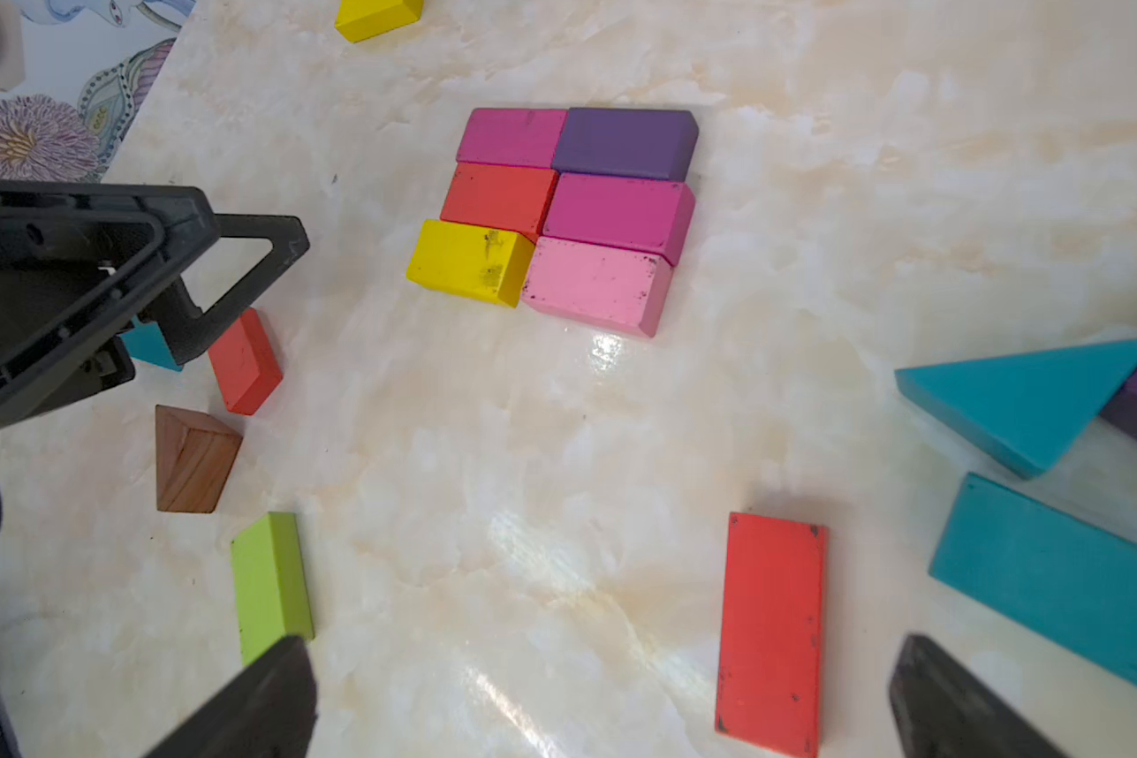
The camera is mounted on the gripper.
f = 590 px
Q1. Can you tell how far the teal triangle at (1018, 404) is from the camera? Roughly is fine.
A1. About 15 cm from the camera.

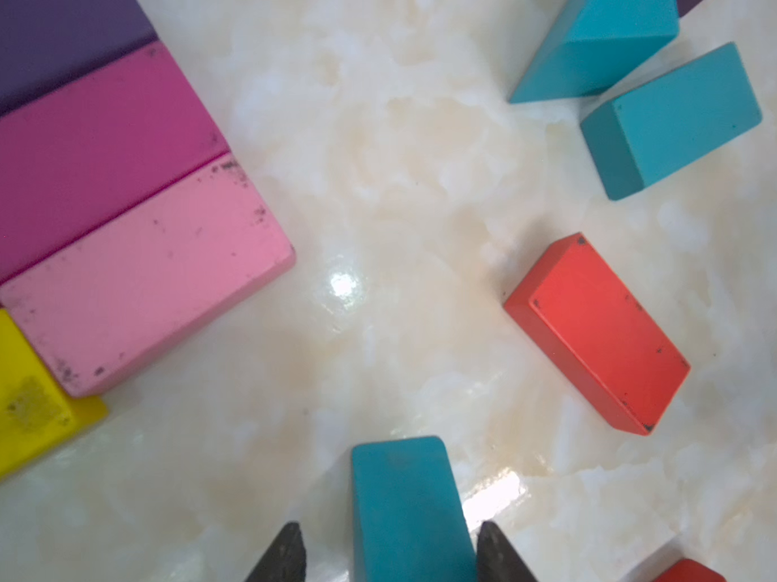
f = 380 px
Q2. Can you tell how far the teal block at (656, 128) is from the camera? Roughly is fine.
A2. About 13 cm from the camera.

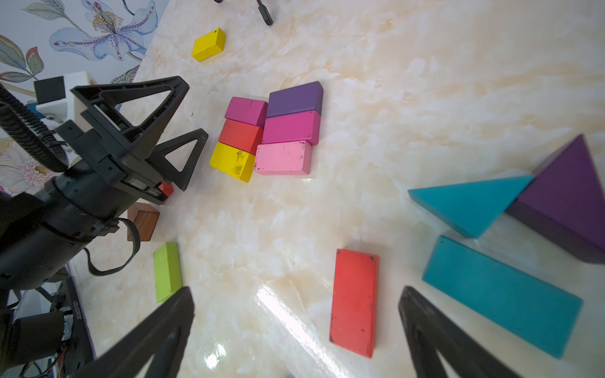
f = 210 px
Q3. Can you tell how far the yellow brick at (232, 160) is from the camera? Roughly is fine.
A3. About 25 cm from the camera.

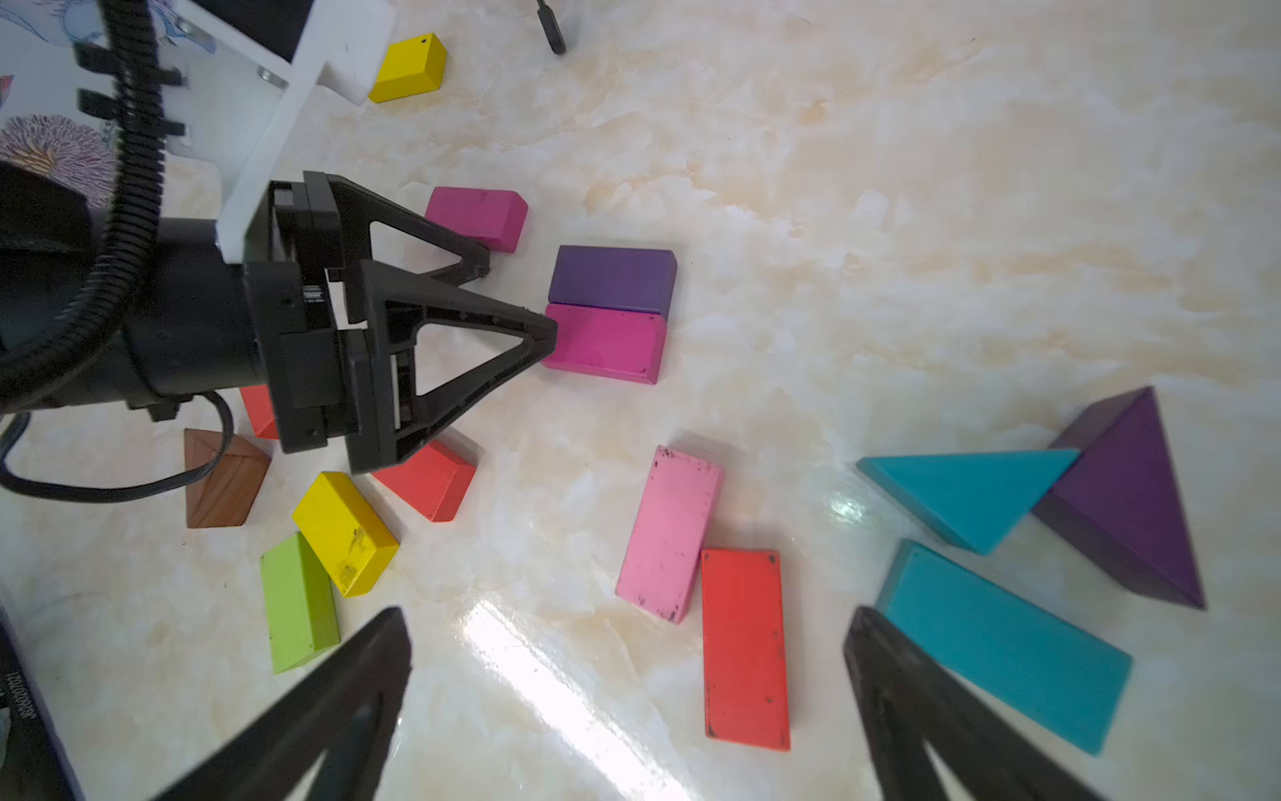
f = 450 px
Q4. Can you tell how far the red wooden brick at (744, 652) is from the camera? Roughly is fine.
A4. About 16 cm from the camera.

